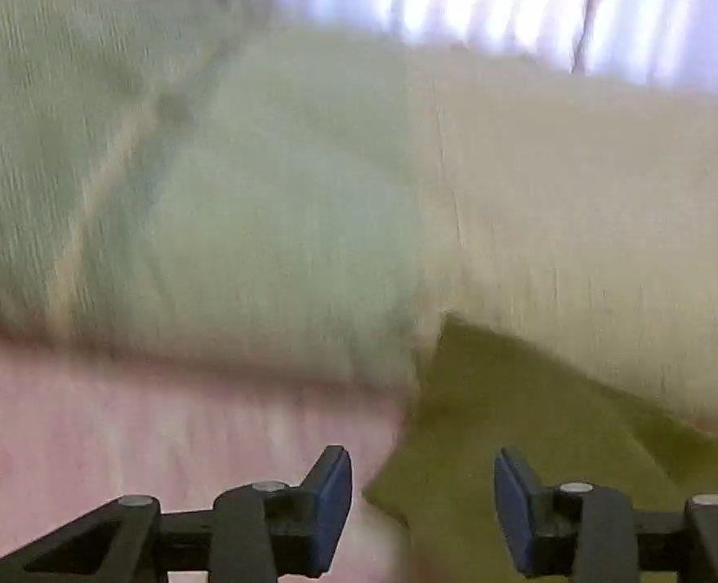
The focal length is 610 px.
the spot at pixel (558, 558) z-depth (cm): 9.6
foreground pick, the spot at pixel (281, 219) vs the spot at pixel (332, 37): spot at pixel (281, 219)
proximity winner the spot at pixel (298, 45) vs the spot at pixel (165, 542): spot at pixel (165, 542)
